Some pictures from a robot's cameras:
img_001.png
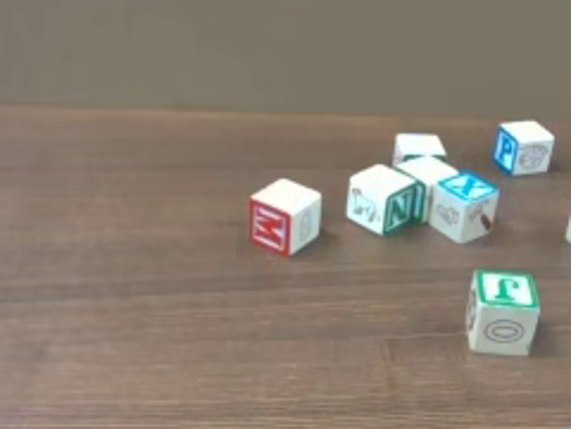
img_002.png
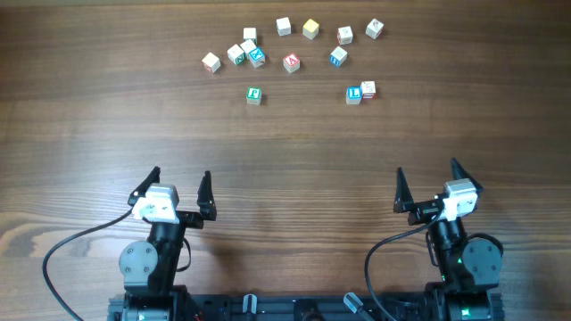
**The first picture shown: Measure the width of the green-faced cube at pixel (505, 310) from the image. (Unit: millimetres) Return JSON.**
{"answer_mm": 34}

